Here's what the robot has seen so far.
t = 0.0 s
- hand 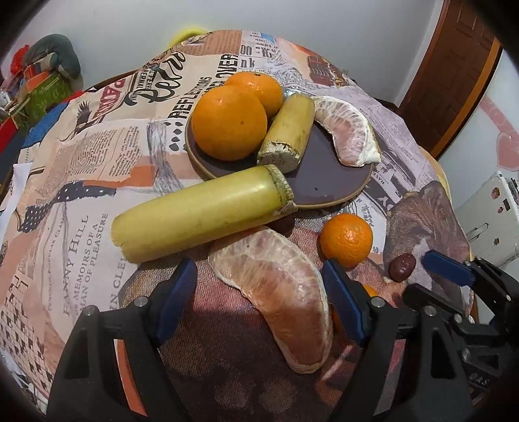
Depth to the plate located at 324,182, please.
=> roughly 7 inches
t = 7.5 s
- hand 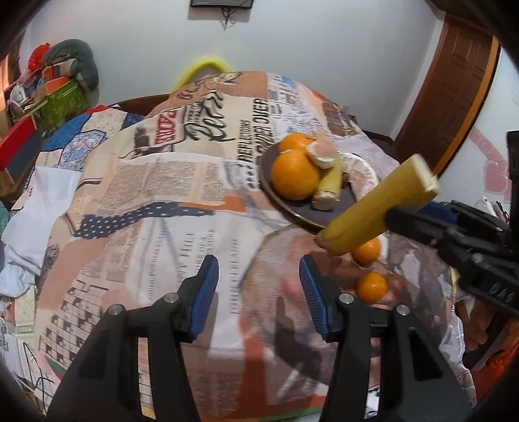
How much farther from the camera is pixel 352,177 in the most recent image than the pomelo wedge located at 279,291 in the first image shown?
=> 8 inches
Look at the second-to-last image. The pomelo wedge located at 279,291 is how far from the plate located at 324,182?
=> roughly 4 inches
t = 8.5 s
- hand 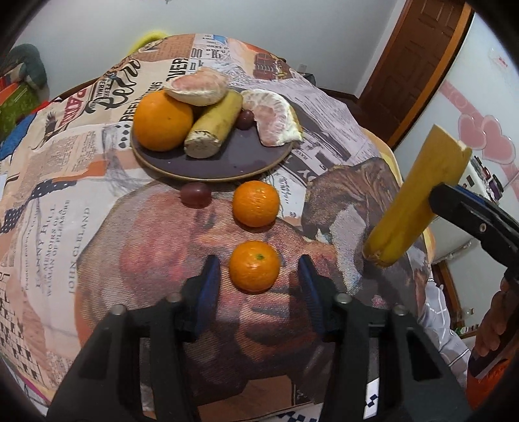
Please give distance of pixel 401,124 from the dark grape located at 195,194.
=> roughly 55 inches
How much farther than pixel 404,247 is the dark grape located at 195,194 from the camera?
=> roughly 2 inches
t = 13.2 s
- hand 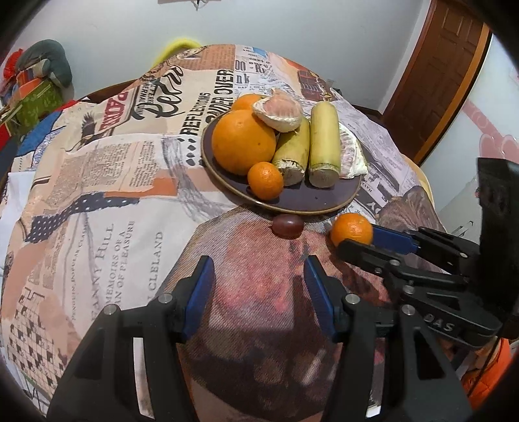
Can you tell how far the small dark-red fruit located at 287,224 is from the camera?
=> roughly 6 inches
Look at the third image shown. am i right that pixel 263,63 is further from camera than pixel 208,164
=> yes
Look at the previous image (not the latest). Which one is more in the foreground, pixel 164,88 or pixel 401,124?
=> pixel 164,88
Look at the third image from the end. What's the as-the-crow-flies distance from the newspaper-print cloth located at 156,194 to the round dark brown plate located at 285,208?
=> roughly 6 inches
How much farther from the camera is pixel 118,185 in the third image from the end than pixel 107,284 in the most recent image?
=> 5 inches
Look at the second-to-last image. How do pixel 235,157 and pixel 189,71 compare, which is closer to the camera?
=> pixel 235,157
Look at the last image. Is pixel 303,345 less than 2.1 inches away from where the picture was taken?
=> no
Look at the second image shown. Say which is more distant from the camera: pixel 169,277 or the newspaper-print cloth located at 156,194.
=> the newspaper-print cloth located at 156,194
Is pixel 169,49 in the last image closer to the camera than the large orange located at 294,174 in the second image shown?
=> no
